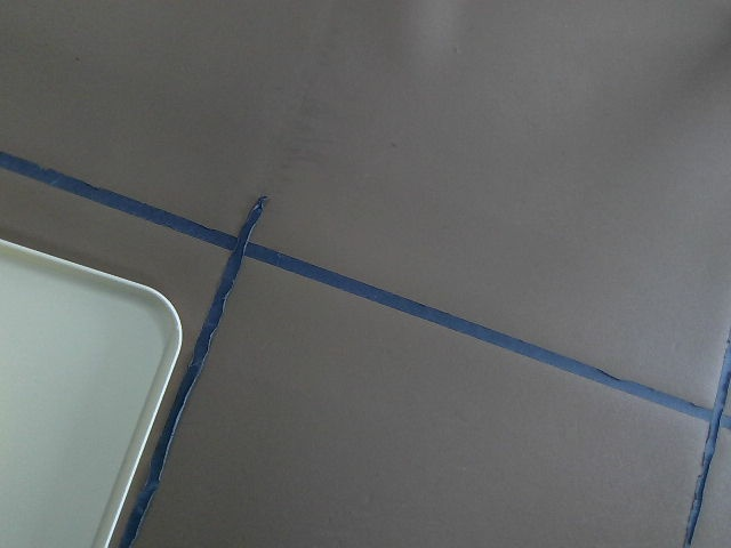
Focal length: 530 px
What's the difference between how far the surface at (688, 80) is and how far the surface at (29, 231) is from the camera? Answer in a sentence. The surface at (688, 80) is farther from the camera than the surface at (29, 231) by 0.116 metres.
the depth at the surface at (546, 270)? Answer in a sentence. The scene depth at the surface at (546, 270) is 0.412 metres.
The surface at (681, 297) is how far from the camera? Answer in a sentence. The depth of the surface at (681, 297) is 0.435 metres.
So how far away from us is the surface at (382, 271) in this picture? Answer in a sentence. Seen from the camera, the surface at (382, 271) lies at a depth of 0.385 metres.
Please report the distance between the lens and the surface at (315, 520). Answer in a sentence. Relative to the camera, the surface at (315, 520) sits at a depth of 0.360 metres.
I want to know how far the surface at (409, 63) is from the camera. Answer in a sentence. From the viewpoint of this photo, the surface at (409, 63) is 0.404 metres away.
